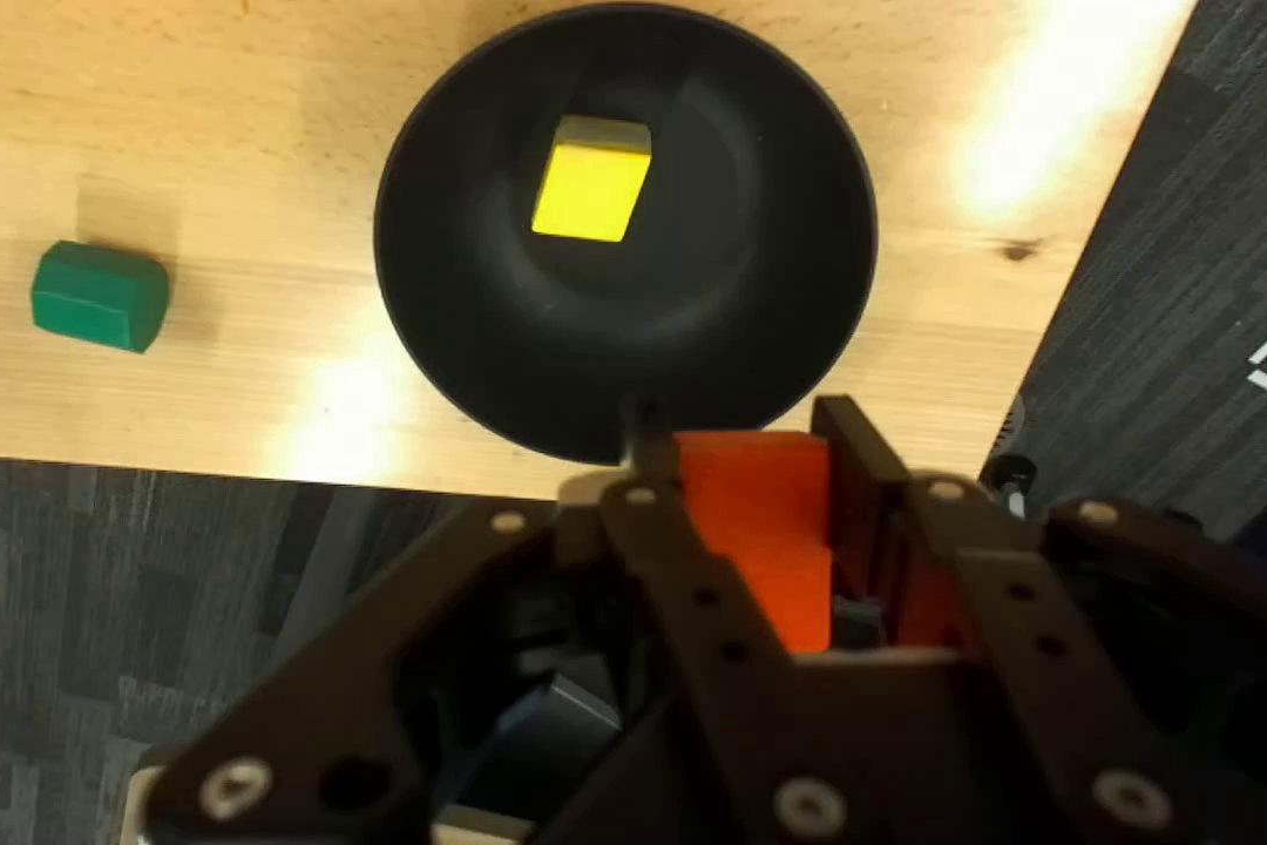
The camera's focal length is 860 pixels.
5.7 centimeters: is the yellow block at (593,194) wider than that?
no
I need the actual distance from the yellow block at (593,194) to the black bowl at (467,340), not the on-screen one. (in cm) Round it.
about 8 centimeters
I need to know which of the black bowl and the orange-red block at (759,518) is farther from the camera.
the black bowl
